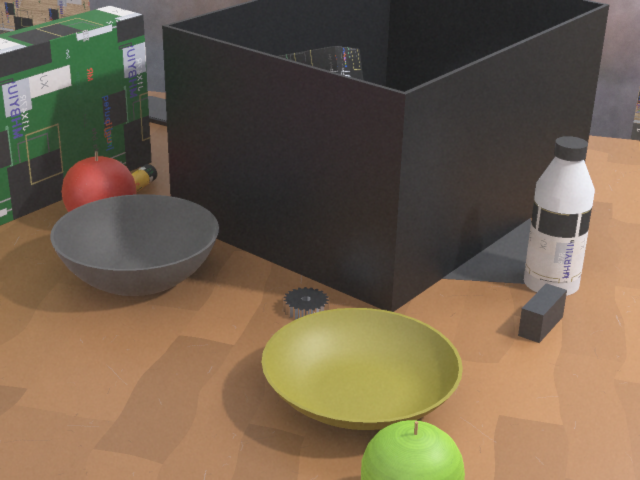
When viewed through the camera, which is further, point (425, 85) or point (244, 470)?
point (425, 85)

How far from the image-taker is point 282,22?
119.4 cm

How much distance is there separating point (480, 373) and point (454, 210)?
189 millimetres

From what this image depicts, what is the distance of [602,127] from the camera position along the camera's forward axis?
1631 millimetres

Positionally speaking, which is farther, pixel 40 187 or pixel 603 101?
pixel 603 101

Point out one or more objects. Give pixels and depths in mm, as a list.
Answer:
- bowl (361, 367): 904 mm

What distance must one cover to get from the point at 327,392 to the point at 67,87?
496mm

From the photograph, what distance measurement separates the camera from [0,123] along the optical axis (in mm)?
1091

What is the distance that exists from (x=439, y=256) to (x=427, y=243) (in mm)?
35

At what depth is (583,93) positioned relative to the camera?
1188 mm

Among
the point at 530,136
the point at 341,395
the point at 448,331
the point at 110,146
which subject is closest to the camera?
the point at 341,395

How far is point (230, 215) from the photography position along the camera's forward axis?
1.090 meters

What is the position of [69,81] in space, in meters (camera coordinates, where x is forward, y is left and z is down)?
(1.148, 0.276, -0.175)

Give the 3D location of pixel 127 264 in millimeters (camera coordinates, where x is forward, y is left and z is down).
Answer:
(1056, 195, 25)

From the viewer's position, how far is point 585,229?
1.002 meters

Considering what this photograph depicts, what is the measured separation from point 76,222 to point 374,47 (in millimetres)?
496

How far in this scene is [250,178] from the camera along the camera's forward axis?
3.447ft

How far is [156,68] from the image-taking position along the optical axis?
1.753 meters
